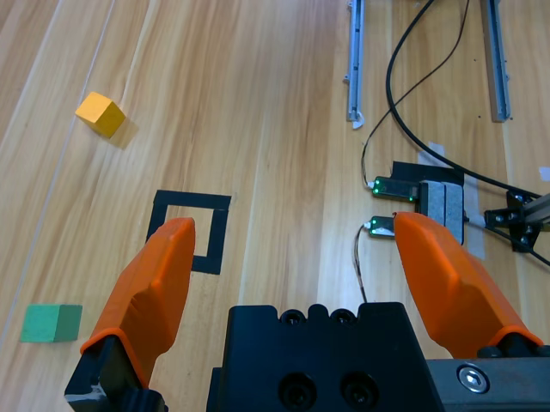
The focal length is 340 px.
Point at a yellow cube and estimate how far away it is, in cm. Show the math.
Pixel: (98, 111)
Endpoints: (90, 126), (112, 101)
Size in the image = √((112 − 90)² + (126 − 101)²) = 33 px
Real size ≈ 4.4 cm
Distance from the camera = focal length × real size ÷ size in the image = 340 × 4.4 ÷ 33 = 45.3 cm
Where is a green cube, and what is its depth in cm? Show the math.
Pixel: (48, 322)
Endpoints: (51, 305), (51, 342)
Size in the image = 342 − 305 = 37 px
Real size ≈ 3.9 cm
Distance from the camera = focal length × real size ÷ size in the image = 340 × 3.9 ÷ 37 = 35.8 cm
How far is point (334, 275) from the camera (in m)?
0.398
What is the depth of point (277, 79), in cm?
48.9
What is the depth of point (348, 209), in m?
0.420
